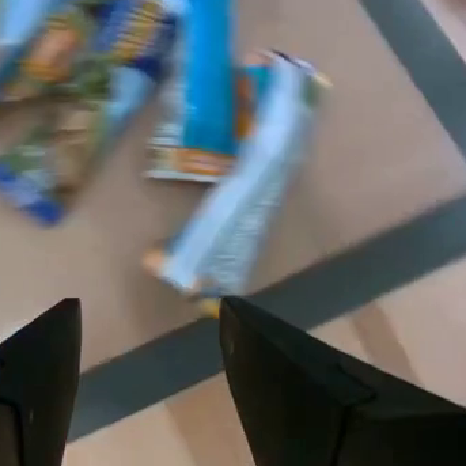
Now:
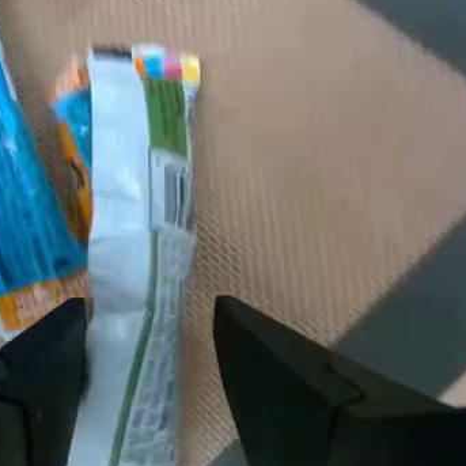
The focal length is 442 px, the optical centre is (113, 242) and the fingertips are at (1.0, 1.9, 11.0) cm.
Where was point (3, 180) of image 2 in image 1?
[211, 88]
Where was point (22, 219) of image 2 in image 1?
[212, 112]
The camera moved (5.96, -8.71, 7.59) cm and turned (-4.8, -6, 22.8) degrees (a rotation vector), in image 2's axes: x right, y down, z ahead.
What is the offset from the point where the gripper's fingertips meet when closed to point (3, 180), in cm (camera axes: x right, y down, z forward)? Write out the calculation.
In image 1: (211, 88)
Lens distortion: small
With the camera's turn undone = (211, 88) rotated by (4.8, 6, -22.8) degrees = (184, 5)
Shift in x = 184 - 3 = 181 px
Pixels from centre = 184 - 113 = 71 px
Depth = (focal length · move right - pixels from centre · move ahead) / shift = (442 · 5.96 - 71 · 7.59) / 181 = (2634.32 - 538.89) / 181 = 2095.43 / 181 = 11.6 cm
Right of the camera = (x - centre x) · depth / focal length = (3 - 113) · 11.6 / 442 = -2.9 cm
Down from the camera = (y - centre y) · depth / focal length = (180 - 242) · 11.6 / 442 = -1.6 cm
From the fingertips = (right, down, depth) - fingertips = (-2.9, -1.6, 11.6) - (1.0, 1.9, 11.0) = (-3.9, -3.5, 0.6) cm
Between the fingers? no
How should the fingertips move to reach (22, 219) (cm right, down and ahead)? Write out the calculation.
In image 1: (212, 112)
Lens distortion: small
With the camera's turn undone = (212, 112) rotated by (4.8, 6, -22.8) degrees = (195, 28)
Shift in y = 28 - 219 = -191 px
Pixels from centre = 28 - 242 = -214 px
Depth = (focal length · move down - pixels from centre · move ahead) / shift = (442 · (-8.71) - (-214) · 7.59) / (-191) = (-3849.82 - (-1624.26)) / (-191) = -2225.56 / (-191) = 11.7 cm
Right of the camera = (x - centre x) · depth / focal length = (22 - 113) · 11.7 / 442 = -2.4 cm
Down from the camera = (y - centre y) · depth / focal length = (219 - 242) · 11.7 / 442 = -0.6 cm
From the fingertips = (right, down, depth) - fingertips = (-2.4, -0.6, 11.7) - (1.0, 1.9, 11.0) = (-3.4, -2.5, 0.7) cm
Between the fingers? no
